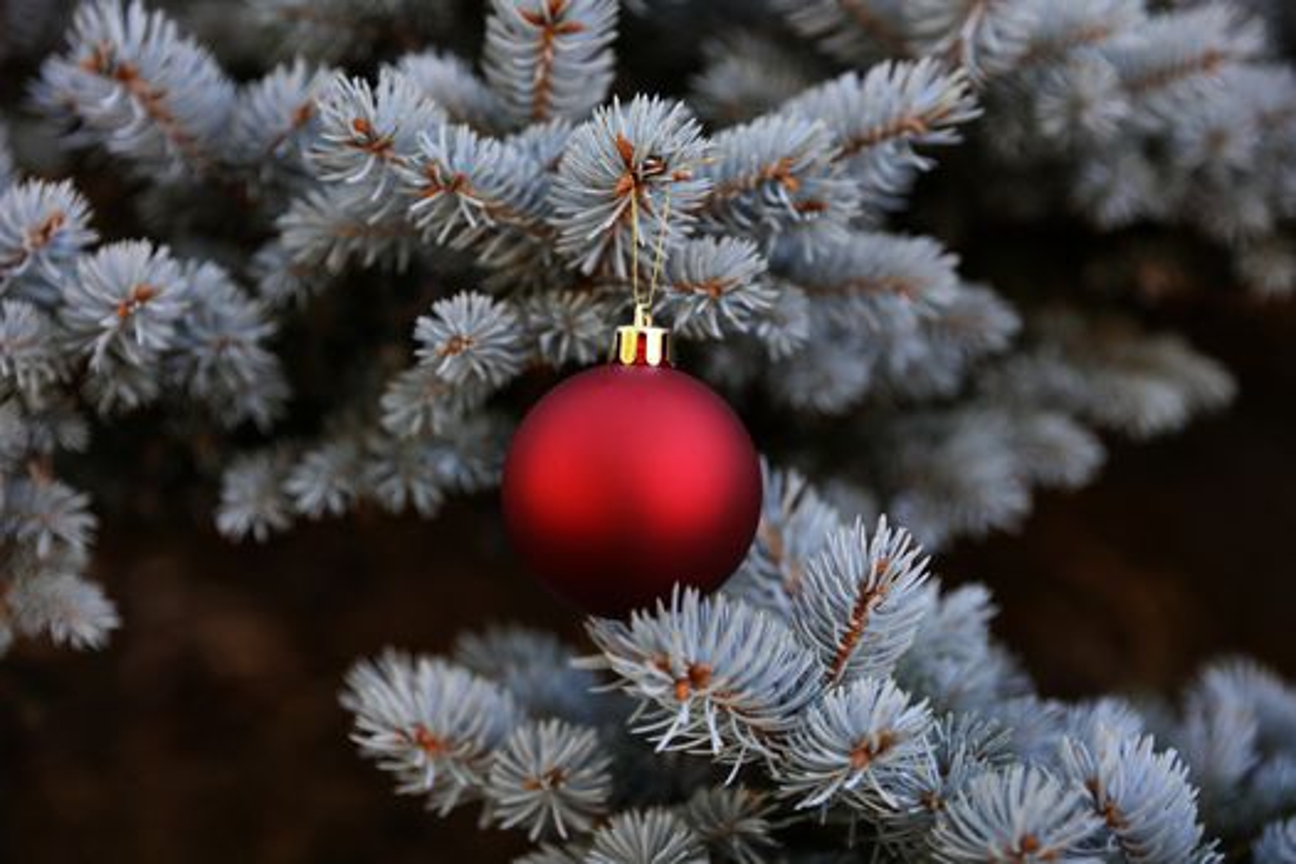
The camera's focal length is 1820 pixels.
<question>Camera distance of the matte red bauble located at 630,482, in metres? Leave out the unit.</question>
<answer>0.418</answer>
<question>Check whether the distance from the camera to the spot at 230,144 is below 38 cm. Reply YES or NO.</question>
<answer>NO</answer>
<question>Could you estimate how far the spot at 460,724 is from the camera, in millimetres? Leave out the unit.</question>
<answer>462</answer>
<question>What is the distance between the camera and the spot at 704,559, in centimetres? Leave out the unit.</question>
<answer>42.7</answer>
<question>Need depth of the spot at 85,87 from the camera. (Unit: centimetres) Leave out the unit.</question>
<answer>49.0</answer>
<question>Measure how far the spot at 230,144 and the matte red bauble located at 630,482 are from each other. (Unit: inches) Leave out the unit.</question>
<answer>6.9</answer>
